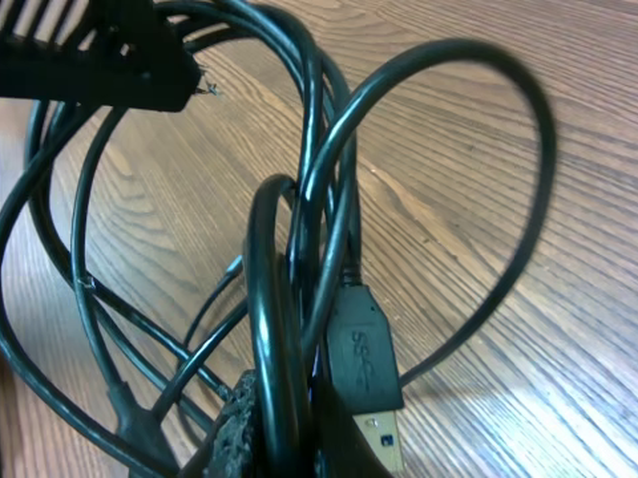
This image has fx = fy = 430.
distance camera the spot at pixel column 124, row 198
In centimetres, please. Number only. 42.8
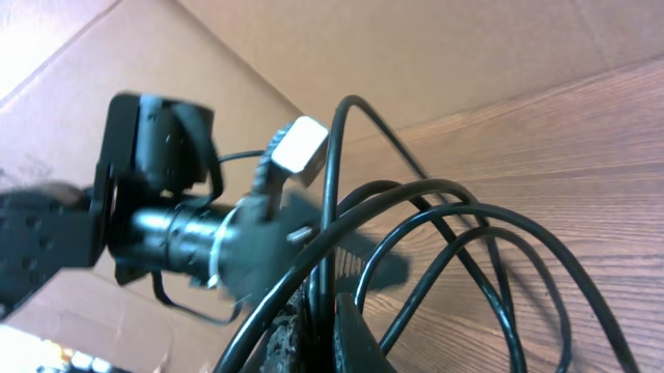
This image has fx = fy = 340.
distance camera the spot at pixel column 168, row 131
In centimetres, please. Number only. 22.9
